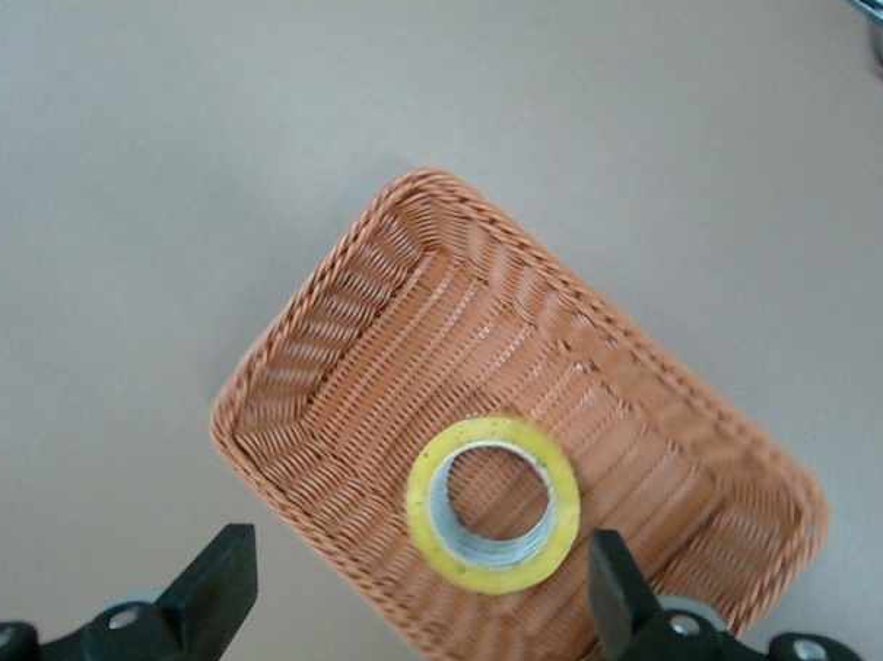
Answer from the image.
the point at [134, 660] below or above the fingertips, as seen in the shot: below
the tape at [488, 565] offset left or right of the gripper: 2.9cm to the right
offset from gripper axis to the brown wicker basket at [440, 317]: 0.4cm to the left; 6.0cm up
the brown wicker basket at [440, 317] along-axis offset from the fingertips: 25.9cm
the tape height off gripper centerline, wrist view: 9.8cm down
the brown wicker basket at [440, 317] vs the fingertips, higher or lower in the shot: higher
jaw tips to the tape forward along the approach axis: 19.3cm
